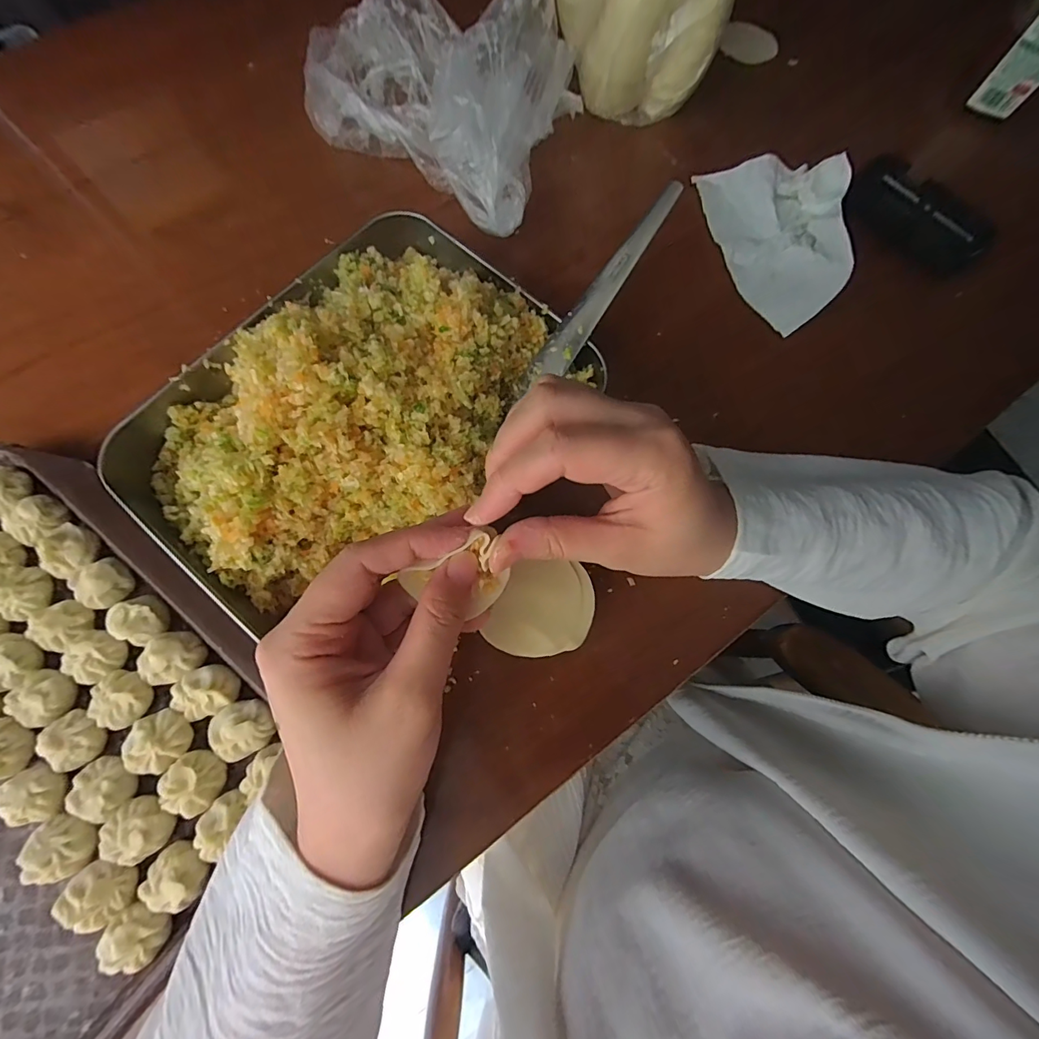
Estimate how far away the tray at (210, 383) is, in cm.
27.3
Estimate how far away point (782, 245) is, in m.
0.33
